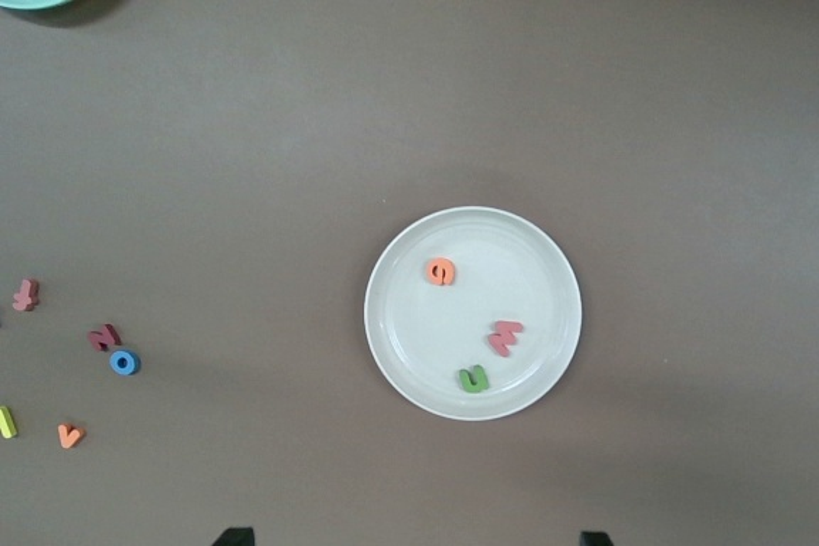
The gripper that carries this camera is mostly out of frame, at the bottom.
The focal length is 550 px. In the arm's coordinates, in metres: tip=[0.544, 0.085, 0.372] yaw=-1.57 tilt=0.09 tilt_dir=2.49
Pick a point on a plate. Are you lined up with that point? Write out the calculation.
Plate: pixel (431, 326)
Spot straight below the gripper: (464, 334)
Error right in the image ≈ -0.031 m
Error up in the image ≈ 0.007 m
Image right, in the arm's axes = (cos(yaw), sin(yaw)) = (cos(-1.57), sin(-1.57)) = (0.001, -1.000)
Image up, in the arm's axes = (-sin(yaw), cos(yaw)) = (1.000, 0.001)
Move = error right × image right + error up × image up = -0.031 × (0.001, -1.000) + 0.007 × (1.000, 0.001) = (0.007, 0.031) m
Goal = tip + move = (0.544, 0.085) + (0.007, 0.031) = (0.551, 0.116) m
Length of the move = √(0.007² + 0.031²) = 0.032 m
Lined up (within 0.02 m)? 0.032 ≥ 0.02, so no
